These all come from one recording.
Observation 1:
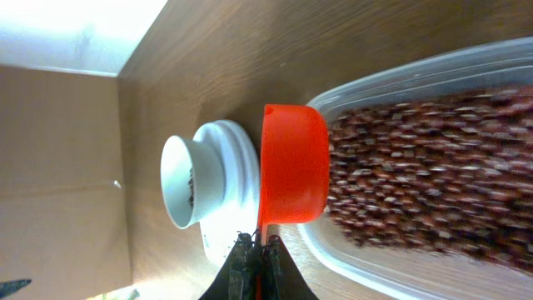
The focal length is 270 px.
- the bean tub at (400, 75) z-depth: 13 centimeters
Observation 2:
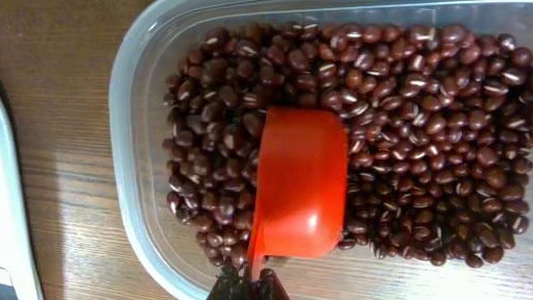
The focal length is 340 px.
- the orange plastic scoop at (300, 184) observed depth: 11 centimeters
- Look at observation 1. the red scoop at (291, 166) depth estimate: 11 centimeters
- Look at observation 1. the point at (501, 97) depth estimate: 13 centimeters
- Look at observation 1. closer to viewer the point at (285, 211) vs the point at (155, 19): The point at (285, 211)
